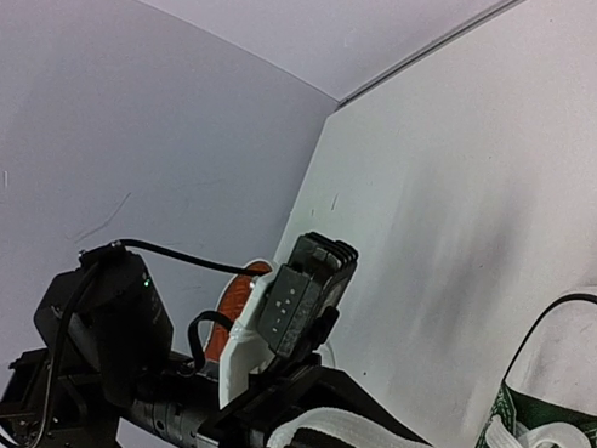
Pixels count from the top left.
Prompt: hey which is further back, pixel (87,412) or pixel (232,56)
Response: Pixel (232,56).

Prompt: Distance of pixel (124,41) from the lens? Roughly is fine.
Response: 629 mm.

Prompt: Has pixel (404,413) got more than 200 mm of space between it and the camera? (Y/N)
Response: Y.

Prompt: closest to cam between pixel (416,10) and pixel (34,396)?
Response: Pixel (34,396).

Prompt: How far from the camera would you say pixel (277,32) is? Roughly is fine.
Response: 629 mm.

Prompt: Compute the norm of the vector from pixel (232,56) to pixel (87,412). Roughly is fine.
Response: 642 mm.

